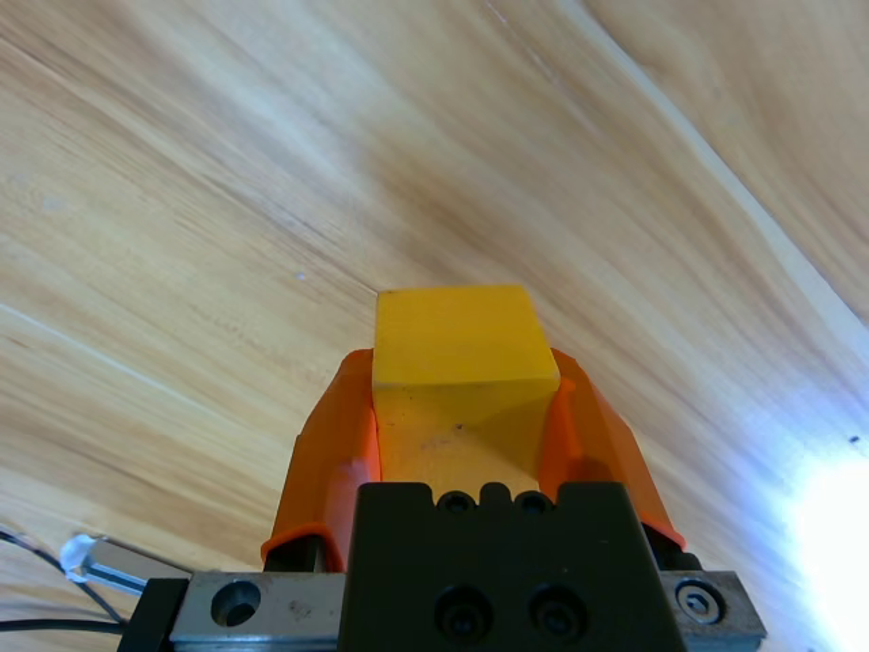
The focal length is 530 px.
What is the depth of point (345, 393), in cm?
12.3
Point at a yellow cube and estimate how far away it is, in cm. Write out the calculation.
Pixel: (466, 370)
Edge pixels: (373, 395), (555, 388)
Apparent size = √((555 − 373)² + (395 − 388)²) = 182 px
Physical size ≈ 4.1 cm
Distance = focal length × physical size ÷ apparent size = 530 × 4.1 ÷ 182 = 11.9 cm
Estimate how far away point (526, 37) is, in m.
0.17
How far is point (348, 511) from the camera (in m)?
0.10
